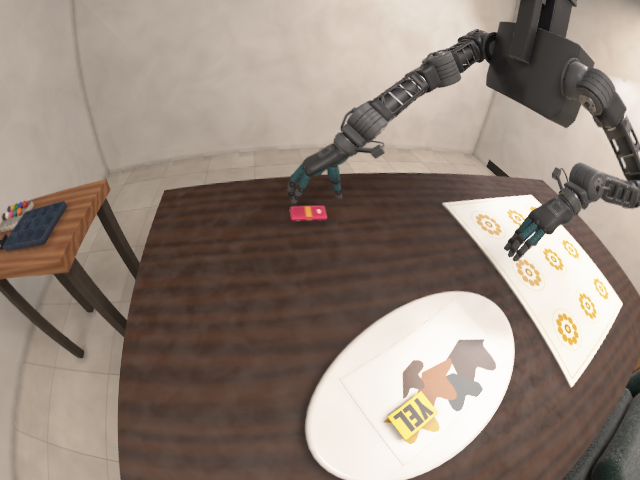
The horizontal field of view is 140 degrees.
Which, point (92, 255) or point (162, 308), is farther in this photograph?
point (92, 255)

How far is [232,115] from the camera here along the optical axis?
2196mm

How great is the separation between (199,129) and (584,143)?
3.814 metres

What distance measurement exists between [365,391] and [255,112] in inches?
97.21

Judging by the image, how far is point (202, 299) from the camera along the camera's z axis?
480mm

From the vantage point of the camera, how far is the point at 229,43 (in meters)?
1.700

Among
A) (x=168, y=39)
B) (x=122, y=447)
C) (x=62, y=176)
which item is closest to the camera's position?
(x=122, y=447)

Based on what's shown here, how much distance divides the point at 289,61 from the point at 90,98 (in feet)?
6.517

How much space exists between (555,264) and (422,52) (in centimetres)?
248.2

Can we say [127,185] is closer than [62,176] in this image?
No

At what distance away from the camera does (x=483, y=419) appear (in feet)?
1.036

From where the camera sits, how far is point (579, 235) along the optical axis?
2.582 ft

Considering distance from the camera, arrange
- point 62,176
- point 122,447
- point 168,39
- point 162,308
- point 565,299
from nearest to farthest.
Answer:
1. point 122,447
2. point 162,308
3. point 565,299
4. point 62,176
5. point 168,39

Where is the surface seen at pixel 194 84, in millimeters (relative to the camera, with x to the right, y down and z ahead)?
(-1128, -1397, 1873)

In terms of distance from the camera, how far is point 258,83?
2039mm

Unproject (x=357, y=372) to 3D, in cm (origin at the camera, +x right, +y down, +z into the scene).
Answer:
(6.1, 21.5, 38.4)

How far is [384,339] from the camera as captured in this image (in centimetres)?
43.2

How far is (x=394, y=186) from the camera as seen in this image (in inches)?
32.85

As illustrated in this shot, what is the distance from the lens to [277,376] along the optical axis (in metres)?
0.391

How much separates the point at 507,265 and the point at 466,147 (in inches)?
124.83

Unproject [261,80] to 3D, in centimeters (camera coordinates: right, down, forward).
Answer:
(-53.0, -144.4, 202.5)

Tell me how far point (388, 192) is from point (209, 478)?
844 mm

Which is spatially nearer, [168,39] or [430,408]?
[430,408]
